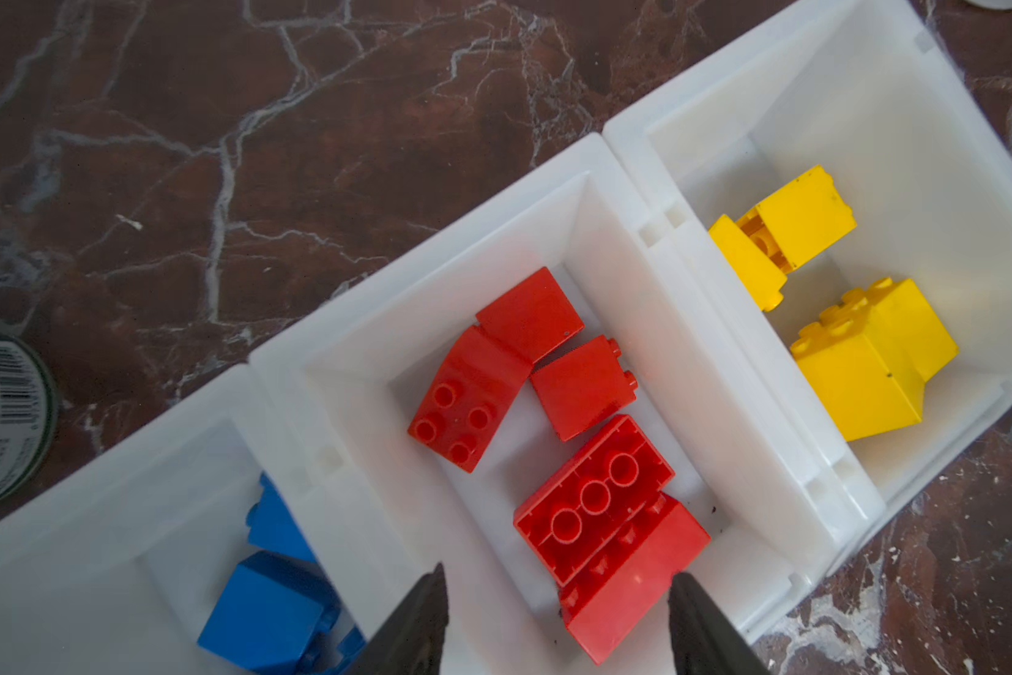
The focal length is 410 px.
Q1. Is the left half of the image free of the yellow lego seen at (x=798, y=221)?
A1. Yes.

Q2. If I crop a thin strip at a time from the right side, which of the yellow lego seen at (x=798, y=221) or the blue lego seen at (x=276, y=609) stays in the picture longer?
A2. The blue lego.

